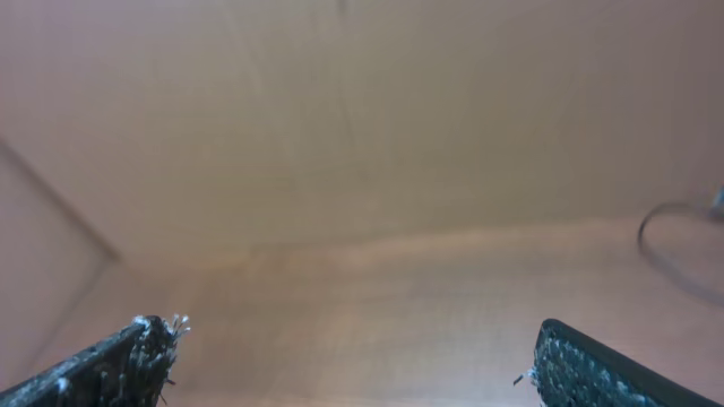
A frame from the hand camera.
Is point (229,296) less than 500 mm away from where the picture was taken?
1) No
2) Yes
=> 1
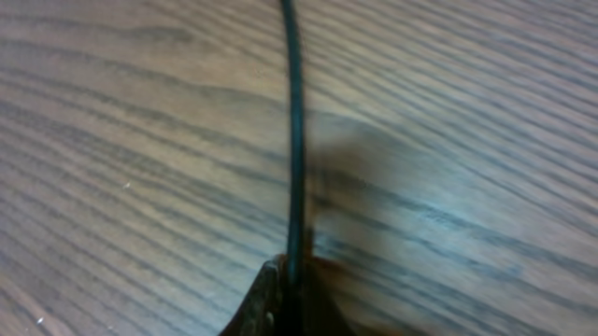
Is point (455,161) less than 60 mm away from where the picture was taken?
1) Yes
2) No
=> 2
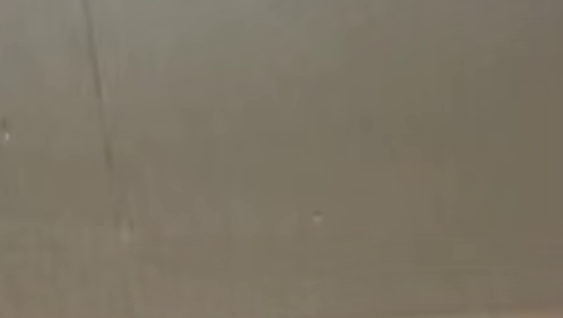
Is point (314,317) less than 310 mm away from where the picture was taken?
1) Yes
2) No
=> 2
